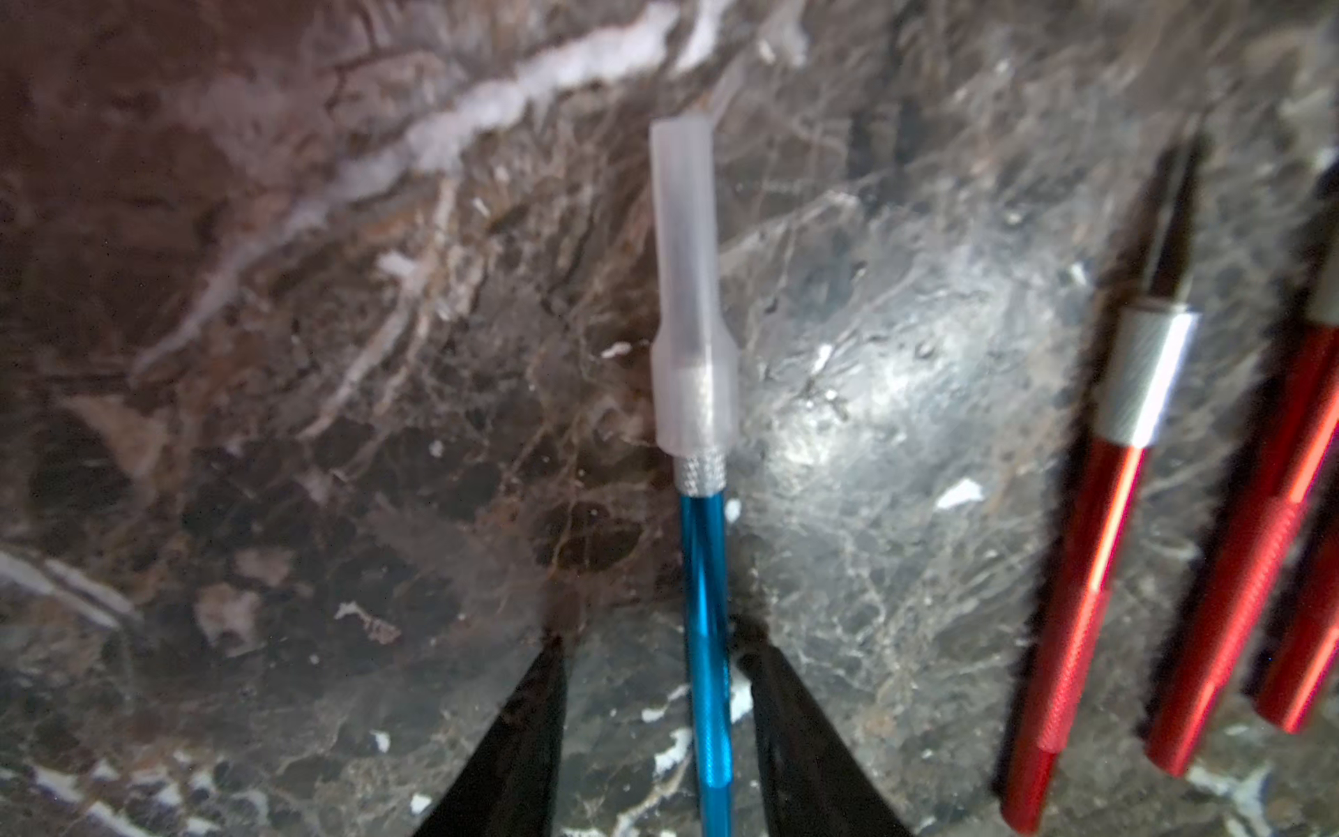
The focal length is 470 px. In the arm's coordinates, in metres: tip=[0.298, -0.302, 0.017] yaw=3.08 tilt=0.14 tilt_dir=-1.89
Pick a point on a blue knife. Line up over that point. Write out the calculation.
Blue knife: at (704, 616)
Spot straight below the gripper: (657, 661)
Error right in the image ≈ 0.009 m
Error up in the image ≈ 0.016 m
Image right, in the arm's axes = (cos(yaw), sin(yaw)) = (cos(3.08), sin(3.08)) = (-0.998, 0.062)
Image up, in the arm's axes = (-sin(yaw), cos(yaw)) = (-0.062, -0.998)
Move = error right × image right + error up × image up = 0.009 × (-0.998, 0.062) + 0.016 × (-0.062, -0.998) = (-0.010, -0.015) m
New position = tip + move = (0.298, -0.302) + (-0.010, -0.015) = (0.288, -0.317) m
Distance to move = √((-0.010)² + (-0.015)²) = 0.018 m
Lined up before the move (within 0.02 m)? 0.018 < 0.02, so yes
